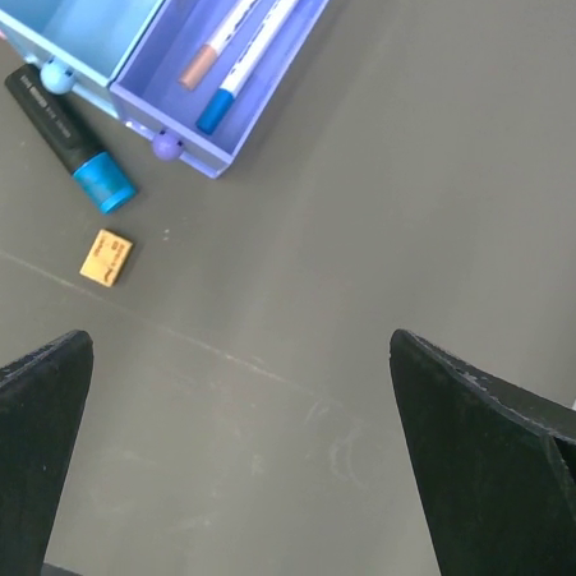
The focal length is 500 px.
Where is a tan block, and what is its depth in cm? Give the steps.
Pixel: (106, 257)
Edge pixels: (95, 282), (117, 235)
Span in pixels = sqrt((117 - 95)^2 + (282 - 235)^2) = 52 px
Actual span ≈ 3.4 cm
Depth = focal length * actual span / span in pixels = 500 * 3.4 / 52 = 32.7 cm
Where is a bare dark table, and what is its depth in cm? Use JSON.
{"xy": [381, 284], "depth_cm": 36.7}
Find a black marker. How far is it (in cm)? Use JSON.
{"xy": [72, 142], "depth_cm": 31.8}
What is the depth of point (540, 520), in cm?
7.4
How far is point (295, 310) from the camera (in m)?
0.36
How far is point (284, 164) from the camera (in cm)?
35.3
